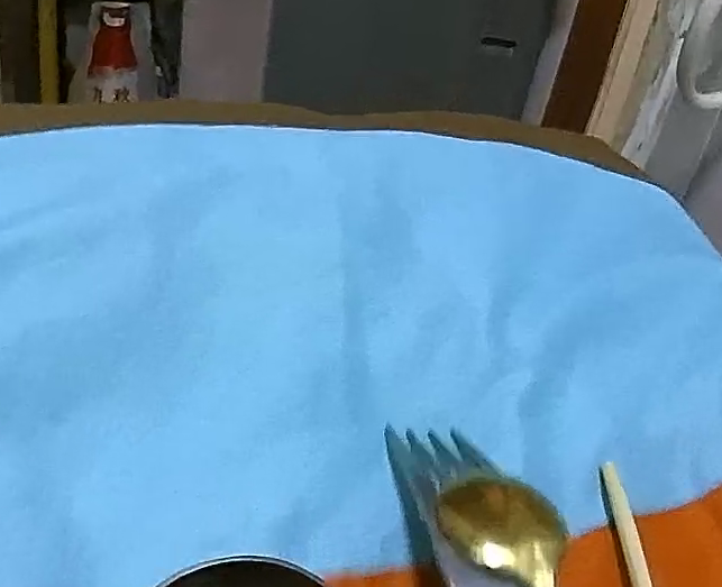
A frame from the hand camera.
Query: Depth reading at the steel fork at x=429, y=483 in cm?
Result: 14.3 cm
Query: Let me know the depth of the gold spoon at x=497, y=530. Give it in cm.
Result: 12.7 cm
Query: 40 cm — is the spot at pixel x=668, y=375 closer than that to the camera? Return a boolean.
Result: true
Query: Range to the spot at pixel x=55, y=258 in cm?
Result: 16.2 cm
Query: Between the spot at pixel x=431, y=529 and the spot at pixel x=602, y=345, which is nearer the lens?
Result: the spot at pixel x=431, y=529
Query: Camera distance of the spot at pixel x=213, y=508 in cm?
Result: 13.1 cm
Query: How far from the camera would you say the spot at pixel x=569, y=465 is in cm?
Result: 16.8 cm
Query: Depth of the spot at pixel x=265, y=328 from the viewer in cm?
Result: 16.8 cm
